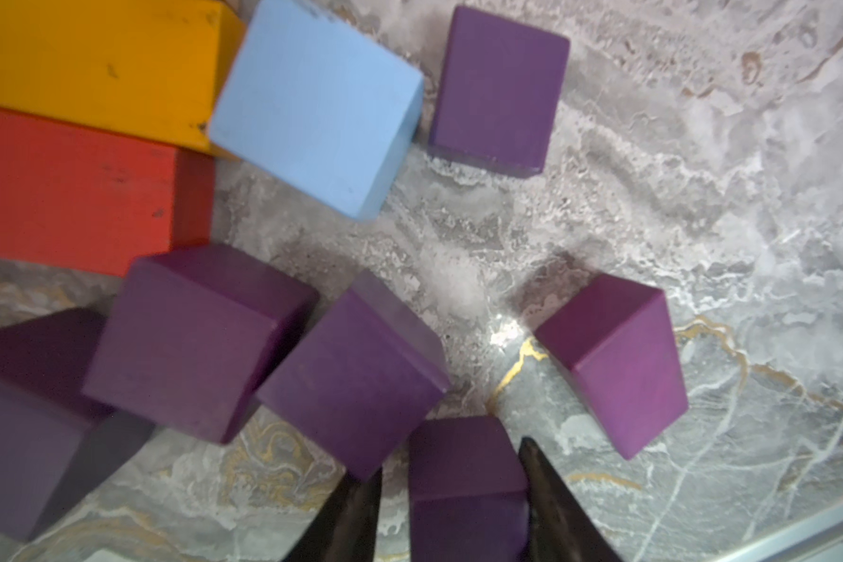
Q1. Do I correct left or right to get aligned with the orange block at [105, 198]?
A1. Left

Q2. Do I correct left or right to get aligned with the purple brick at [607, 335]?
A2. Right

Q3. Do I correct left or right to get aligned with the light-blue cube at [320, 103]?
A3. Left

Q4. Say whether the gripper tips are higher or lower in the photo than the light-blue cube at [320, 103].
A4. Lower

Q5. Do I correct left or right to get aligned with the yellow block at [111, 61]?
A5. Left

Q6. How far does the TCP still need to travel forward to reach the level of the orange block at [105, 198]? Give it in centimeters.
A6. 0.7cm

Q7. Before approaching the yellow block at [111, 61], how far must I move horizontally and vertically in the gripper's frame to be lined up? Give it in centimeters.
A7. Left by 7.1cm; up by 9.5cm

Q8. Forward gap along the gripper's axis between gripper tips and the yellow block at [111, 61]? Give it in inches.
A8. 0.6in

